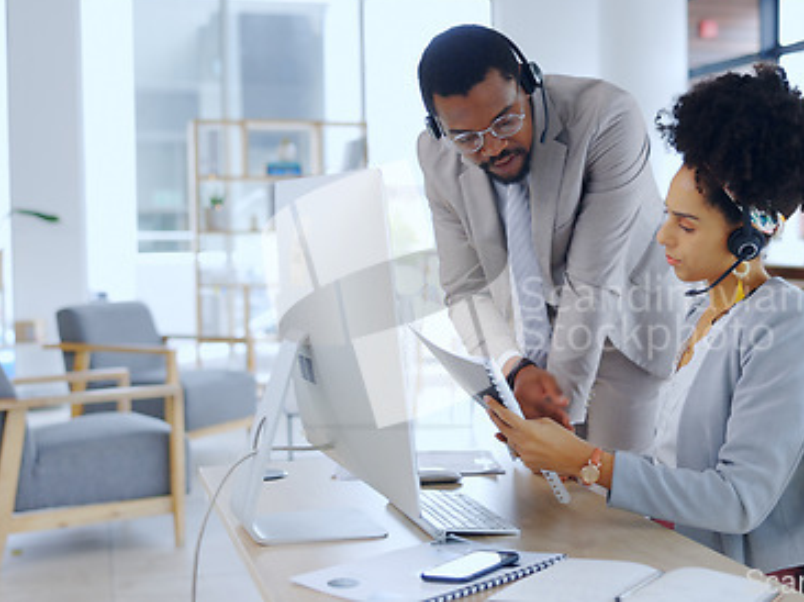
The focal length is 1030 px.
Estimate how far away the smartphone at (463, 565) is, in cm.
124.4
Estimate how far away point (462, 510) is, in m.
1.496
